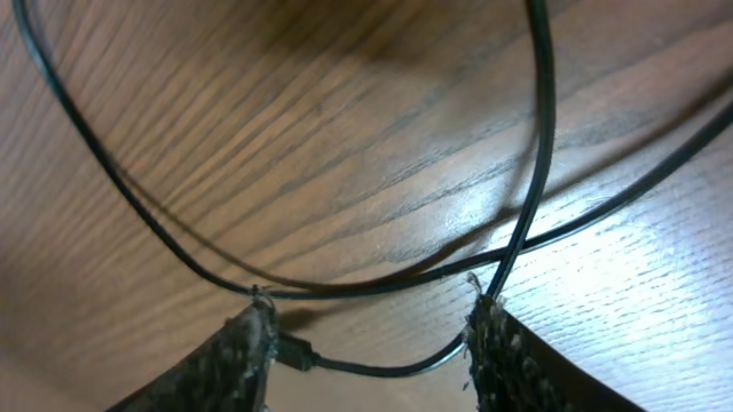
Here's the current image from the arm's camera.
Along the viewing direction, how far away is pixel 384,275? Answer in a sentence.
=> The depth of pixel 384,275 is 6.8 inches.
Pixel 456,77 — depth? Answer in a sentence.
=> From the viewpoint of this photo, pixel 456,77 is 5.1 inches away.
Is distance camera to pixel 583,221 smaller than 11 inches?
=> Yes
How far is pixel 155,343 from me, looking through this camera? Answer in a sentence.
=> Looking through the camera, pixel 155,343 is about 9.6 inches away.
What depth does the camera see pixel 307,82 at? Answer in a sentence.
=> Seen from the camera, pixel 307,82 lies at a depth of 5.6 inches.
How far away does pixel 368,133 sit from the point where this was shot? Answer in a sentence.
=> The distance from the camera to pixel 368,133 is 5.7 inches.
Where along the depth axis is pixel 592,272, counting from the camera? Answer in a sentence.
=> The depth of pixel 592,272 is 5.8 inches.
